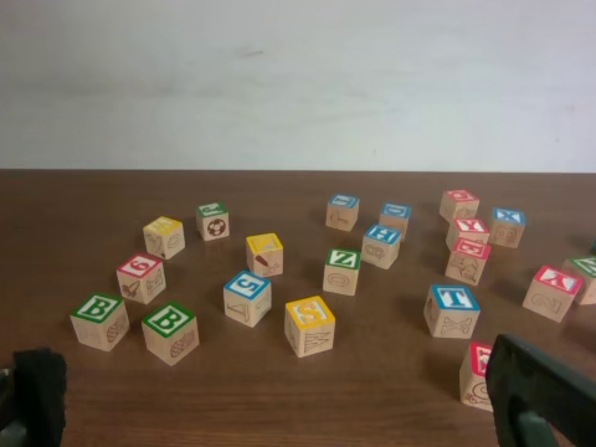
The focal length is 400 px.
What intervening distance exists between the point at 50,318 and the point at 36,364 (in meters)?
0.301

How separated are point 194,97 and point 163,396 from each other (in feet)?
1.388

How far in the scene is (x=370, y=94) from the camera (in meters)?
0.576

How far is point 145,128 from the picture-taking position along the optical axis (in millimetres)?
587

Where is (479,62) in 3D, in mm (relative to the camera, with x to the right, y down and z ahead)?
(243, -216, 560)

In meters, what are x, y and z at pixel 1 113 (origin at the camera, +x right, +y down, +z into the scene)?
(-0.444, -0.165, 0.564)

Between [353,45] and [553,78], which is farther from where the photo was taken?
[553,78]

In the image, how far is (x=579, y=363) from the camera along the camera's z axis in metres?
0.323

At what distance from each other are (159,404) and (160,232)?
0.600 feet

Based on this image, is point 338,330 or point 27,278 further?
point 27,278

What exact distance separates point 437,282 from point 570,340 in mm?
111

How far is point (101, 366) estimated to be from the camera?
29.2 cm

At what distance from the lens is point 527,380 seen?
83 millimetres

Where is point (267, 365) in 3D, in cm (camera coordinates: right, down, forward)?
(-2.3, 10.8, 30.4)

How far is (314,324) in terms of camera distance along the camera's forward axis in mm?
301

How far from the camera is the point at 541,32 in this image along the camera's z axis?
0.545 metres

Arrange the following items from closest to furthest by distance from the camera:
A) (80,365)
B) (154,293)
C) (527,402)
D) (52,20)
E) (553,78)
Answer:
(527,402) → (80,365) → (154,293) → (52,20) → (553,78)

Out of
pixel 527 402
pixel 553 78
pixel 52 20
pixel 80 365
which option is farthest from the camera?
pixel 553 78

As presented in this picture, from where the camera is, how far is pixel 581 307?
37.9cm

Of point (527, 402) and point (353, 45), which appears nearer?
point (527, 402)

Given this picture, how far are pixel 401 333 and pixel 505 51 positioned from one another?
1.403 feet

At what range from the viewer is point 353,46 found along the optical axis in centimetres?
54.2

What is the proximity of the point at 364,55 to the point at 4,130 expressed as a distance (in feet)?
1.789
